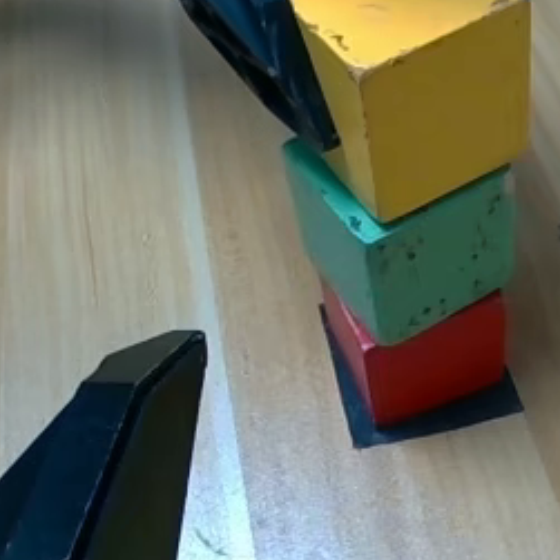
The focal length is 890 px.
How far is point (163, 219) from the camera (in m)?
0.307
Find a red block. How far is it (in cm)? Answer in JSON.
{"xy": [454, 358], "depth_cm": 23.5}
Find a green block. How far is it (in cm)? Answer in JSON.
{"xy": [404, 273], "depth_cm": 20.0}
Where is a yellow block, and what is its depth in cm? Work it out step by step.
Pixel: (416, 32)
Opposite edges: (328, 100), (529, 20)
Size in pixels = sqrt((529 - 328)**2 + (100 - 20)**2) = 216 px
True size ~ 4.3 cm
Distance from the camera = focal length * true size / size in pixels = 890 * 4.3 / 216 = 17.7 cm
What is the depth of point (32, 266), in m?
0.299
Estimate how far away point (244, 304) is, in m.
0.280
